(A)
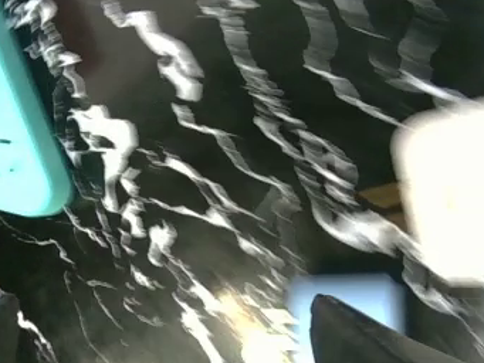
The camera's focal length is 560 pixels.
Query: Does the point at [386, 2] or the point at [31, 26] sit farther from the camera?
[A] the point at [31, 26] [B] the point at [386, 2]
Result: A
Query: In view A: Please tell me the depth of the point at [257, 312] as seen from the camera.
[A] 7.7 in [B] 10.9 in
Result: B
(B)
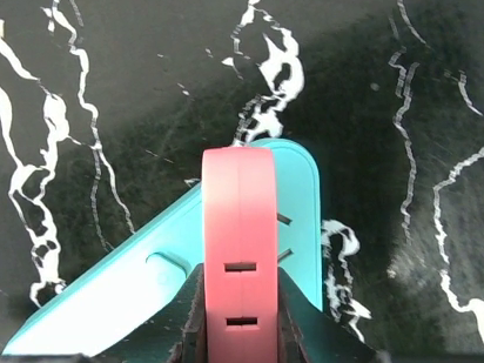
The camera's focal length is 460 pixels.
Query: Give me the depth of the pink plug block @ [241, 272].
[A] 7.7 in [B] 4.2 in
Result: B
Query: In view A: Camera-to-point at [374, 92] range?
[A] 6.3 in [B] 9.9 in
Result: B
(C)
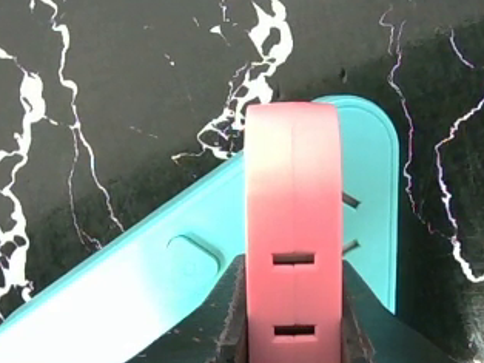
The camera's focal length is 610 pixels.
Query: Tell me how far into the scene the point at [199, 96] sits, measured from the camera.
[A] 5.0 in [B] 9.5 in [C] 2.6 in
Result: B
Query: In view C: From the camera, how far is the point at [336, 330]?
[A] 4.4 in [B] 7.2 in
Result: A
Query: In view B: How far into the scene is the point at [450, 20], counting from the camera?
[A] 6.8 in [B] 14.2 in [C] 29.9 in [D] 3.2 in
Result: A
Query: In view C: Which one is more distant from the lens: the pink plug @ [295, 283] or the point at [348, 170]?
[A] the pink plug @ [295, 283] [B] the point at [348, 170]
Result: B
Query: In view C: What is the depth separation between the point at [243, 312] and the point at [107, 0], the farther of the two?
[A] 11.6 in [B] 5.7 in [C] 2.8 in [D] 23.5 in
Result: B
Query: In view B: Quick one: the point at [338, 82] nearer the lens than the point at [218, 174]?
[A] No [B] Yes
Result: A
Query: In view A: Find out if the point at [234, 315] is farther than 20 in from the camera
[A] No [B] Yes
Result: A
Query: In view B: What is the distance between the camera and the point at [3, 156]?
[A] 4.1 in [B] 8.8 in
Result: B
